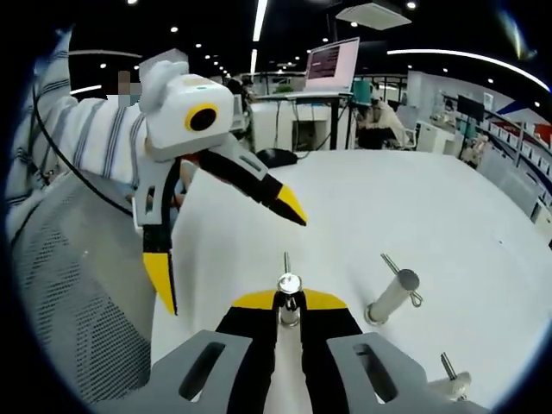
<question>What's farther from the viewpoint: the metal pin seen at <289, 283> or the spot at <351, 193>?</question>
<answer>the spot at <351, 193></answer>
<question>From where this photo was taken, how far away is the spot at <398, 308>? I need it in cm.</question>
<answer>13.7 centimeters</answer>
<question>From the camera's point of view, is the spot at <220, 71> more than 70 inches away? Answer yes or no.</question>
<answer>yes</answer>
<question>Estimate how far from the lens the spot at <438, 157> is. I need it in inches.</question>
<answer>22.7 inches</answer>
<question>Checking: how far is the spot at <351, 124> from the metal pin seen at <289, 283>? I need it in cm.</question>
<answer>208.3 centimeters</answer>
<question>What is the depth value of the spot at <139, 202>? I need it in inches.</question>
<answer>4.3 inches</answer>
